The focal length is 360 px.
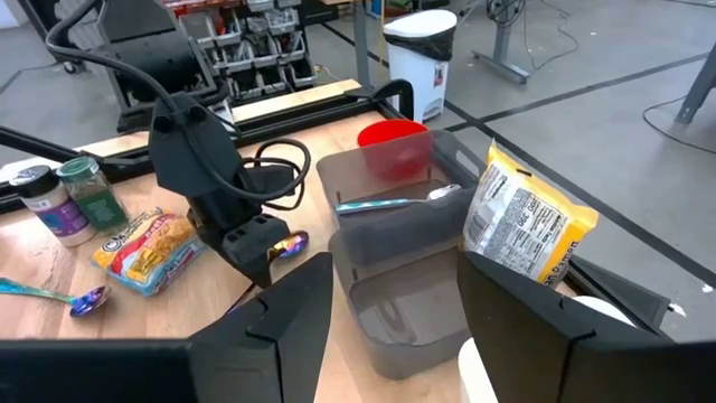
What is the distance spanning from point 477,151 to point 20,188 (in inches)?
78.27

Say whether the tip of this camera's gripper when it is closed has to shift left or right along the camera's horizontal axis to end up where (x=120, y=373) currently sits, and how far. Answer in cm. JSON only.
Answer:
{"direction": "left", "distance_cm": 3.4}

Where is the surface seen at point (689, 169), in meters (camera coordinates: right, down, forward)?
(1.652, -0.173, 1.792)

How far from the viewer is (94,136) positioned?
2.516 meters

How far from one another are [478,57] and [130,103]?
130.64 inches

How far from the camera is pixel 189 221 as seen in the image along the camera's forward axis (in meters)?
0.466

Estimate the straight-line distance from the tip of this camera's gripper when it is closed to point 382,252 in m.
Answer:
0.317

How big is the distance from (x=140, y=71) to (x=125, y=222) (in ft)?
1.100

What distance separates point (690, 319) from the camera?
1217mm

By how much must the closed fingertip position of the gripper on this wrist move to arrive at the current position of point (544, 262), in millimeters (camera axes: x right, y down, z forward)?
(148, 32, 200)

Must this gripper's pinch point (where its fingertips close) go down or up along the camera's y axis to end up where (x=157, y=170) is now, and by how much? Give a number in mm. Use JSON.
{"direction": "up", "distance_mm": 43}

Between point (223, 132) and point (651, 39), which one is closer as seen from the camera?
point (223, 132)

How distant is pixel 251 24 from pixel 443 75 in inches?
46.93

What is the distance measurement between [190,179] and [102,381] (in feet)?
0.852

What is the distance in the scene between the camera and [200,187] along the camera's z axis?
10.88 inches

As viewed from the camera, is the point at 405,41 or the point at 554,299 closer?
the point at 554,299

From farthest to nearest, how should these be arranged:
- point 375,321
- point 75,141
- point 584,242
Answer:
point 75,141 > point 584,242 > point 375,321

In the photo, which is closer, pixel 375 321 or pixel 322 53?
pixel 375 321

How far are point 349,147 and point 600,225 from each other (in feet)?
4.678

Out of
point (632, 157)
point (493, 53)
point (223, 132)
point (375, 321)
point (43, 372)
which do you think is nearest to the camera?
point (43, 372)

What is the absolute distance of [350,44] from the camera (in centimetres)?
375.7

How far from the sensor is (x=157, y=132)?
255 mm

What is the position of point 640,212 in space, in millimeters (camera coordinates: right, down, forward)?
(1259, 36, 1605)

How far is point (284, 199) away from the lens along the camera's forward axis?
0.551 metres

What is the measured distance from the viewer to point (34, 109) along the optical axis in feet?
9.726

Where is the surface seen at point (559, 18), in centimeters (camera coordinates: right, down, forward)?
(210.0, -194.9, 375.8)

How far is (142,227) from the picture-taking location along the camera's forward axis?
1.487 ft
